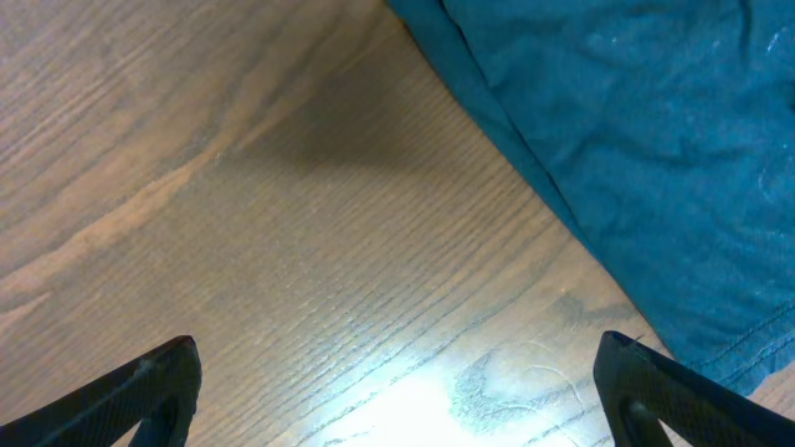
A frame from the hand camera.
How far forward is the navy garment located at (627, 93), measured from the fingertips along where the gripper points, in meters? 0.168
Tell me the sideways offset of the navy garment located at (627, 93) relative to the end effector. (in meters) right by 0.133
